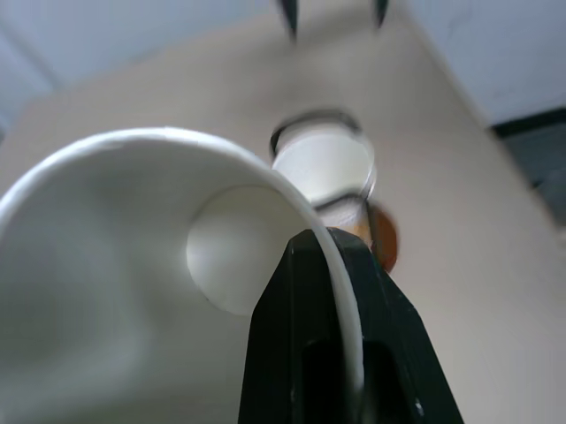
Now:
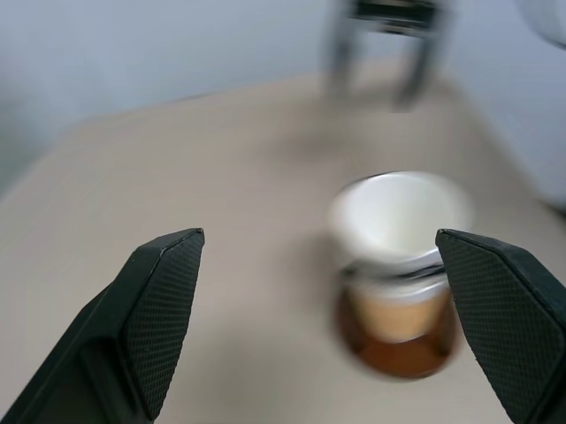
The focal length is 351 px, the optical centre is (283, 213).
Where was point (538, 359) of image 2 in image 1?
on the gripper
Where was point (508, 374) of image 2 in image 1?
on the gripper
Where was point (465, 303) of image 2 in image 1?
on the gripper
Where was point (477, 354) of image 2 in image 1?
on the gripper
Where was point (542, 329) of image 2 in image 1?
on the gripper
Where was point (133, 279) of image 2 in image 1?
on the gripper
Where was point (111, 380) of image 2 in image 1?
on the gripper
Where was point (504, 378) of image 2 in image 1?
on the gripper
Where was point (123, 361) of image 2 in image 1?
on the gripper
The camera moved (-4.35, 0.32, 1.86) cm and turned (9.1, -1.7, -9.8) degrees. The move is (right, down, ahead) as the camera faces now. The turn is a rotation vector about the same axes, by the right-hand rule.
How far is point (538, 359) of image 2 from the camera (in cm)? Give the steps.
In image 1: it moves with the camera, so can't triangulate
Depth by eye ≈ 6.2 cm
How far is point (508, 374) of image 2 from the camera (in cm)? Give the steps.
In image 1: it moves with the camera, so can't triangulate
Depth by eye ≈ 7.0 cm
